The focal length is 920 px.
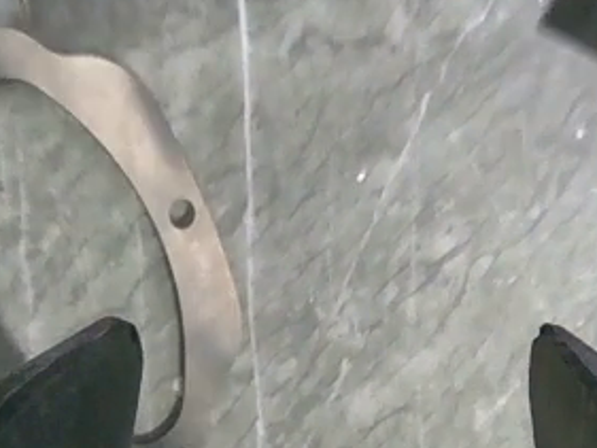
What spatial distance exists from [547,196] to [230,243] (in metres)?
0.17

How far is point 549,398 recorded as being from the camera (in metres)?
0.13

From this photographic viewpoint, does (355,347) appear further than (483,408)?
No

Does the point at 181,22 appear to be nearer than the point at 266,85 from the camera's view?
Yes

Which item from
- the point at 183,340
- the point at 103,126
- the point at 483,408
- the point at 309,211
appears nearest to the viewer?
the point at 103,126

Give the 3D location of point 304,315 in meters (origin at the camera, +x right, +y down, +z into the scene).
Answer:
(0.003, 0.032, 0.318)

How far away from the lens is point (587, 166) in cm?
41.6

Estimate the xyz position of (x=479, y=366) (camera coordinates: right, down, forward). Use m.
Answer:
(0.076, 0.059, 0.377)

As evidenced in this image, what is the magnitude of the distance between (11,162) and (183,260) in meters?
0.06

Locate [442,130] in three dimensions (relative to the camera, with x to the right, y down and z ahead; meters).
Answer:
(0.057, -0.036, 0.356)

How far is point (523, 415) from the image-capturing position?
39.6cm

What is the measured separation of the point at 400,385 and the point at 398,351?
0.044ft

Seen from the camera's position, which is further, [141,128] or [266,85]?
[266,85]

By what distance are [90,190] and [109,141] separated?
0.01 m

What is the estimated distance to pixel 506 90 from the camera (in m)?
0.38

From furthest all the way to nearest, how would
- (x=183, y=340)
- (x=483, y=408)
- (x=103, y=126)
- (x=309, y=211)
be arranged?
1. (x=483, y=408)
2. (x=309, y=211)
3. (x=183, y=340)
4. (x=103, y=126)

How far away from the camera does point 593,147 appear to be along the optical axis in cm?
41.9

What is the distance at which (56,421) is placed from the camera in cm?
11.3

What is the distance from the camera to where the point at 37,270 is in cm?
26.0

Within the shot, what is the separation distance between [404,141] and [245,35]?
0.08 meters

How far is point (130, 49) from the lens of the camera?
0.897 feet

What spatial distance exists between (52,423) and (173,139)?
0.18 metres

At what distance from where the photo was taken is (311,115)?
31.5cm
